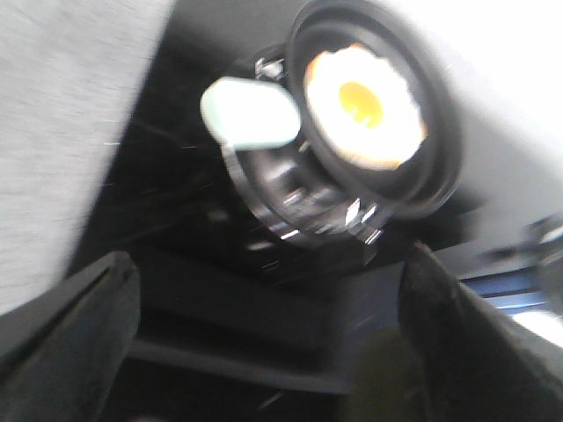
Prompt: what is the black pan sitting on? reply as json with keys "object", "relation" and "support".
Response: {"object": "black pan", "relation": "on", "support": "stove"}

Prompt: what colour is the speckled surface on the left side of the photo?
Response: the speckled surface on the left is grey.

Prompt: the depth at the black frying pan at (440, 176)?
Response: I'd estimate 32.7 cm.

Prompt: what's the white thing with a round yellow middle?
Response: it's a fried egg, possibly a toy one.

